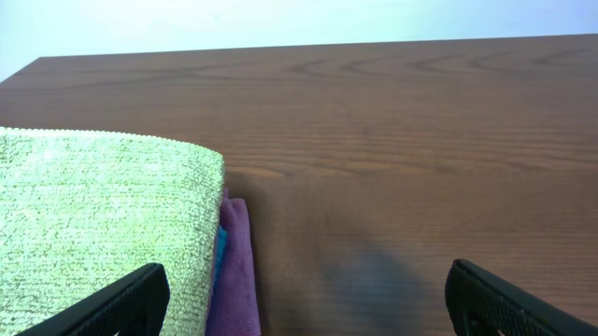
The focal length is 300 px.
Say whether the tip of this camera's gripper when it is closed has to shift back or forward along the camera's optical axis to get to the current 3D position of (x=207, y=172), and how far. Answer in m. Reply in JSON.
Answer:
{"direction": "forward", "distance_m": 0.094}

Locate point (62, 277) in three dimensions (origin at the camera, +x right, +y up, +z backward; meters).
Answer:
(-0.114, -0.052, -0.143)

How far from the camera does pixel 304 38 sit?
1.935 ft

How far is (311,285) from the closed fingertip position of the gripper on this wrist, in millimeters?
152

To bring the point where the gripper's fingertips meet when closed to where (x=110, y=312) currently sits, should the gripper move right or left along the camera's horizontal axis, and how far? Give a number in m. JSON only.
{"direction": "left", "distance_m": 0.046}

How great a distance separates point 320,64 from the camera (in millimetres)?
518

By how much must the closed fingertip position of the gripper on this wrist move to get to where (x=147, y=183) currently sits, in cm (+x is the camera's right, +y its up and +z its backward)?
(-8.5, 2.6, -7.3)

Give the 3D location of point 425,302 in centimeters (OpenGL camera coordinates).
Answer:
(9.1, -9.9, -22.1)

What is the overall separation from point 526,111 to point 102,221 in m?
0.467

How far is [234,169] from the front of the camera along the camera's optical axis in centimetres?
33.8

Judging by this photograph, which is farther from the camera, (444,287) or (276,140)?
(276,140)

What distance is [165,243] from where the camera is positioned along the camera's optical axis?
0.155m

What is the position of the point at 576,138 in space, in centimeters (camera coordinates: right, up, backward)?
(31.4, 3.5, -34.4)

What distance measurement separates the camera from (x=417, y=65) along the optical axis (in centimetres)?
49.5

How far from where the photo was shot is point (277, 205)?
11.64 inches

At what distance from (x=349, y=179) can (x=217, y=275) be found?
0.164m

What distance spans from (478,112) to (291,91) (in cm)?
25.7

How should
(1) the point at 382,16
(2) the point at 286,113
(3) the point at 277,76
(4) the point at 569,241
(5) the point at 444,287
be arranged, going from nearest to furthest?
(5) the point at 444,287 → (4) the point at 569,241 → (2) the point at 286,113 → (3) the point at 277,76 → (1) the point at 382,16

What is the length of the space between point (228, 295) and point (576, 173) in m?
0.353

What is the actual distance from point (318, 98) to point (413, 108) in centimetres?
13.1

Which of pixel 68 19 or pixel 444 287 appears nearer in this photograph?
pixel 444 287

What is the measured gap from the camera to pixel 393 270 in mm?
241

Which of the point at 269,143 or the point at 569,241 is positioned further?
the point at 269,143

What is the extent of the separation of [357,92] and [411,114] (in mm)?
88

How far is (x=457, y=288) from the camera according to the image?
0.084m

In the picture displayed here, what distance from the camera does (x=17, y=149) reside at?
163 mm

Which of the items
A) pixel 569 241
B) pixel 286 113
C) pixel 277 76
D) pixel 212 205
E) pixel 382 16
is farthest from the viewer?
pixel 382 16
